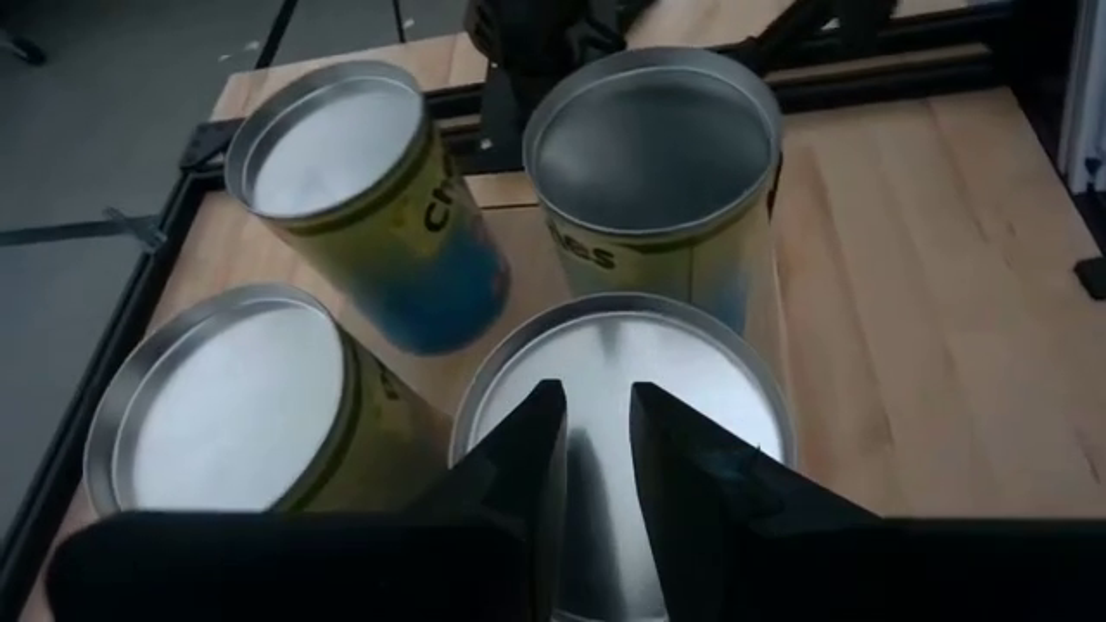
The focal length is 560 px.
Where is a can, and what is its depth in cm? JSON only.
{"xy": [343, 175], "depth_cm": 16.8}
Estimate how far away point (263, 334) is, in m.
0.145
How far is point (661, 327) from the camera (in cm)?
12.6
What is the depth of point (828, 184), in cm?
42.1
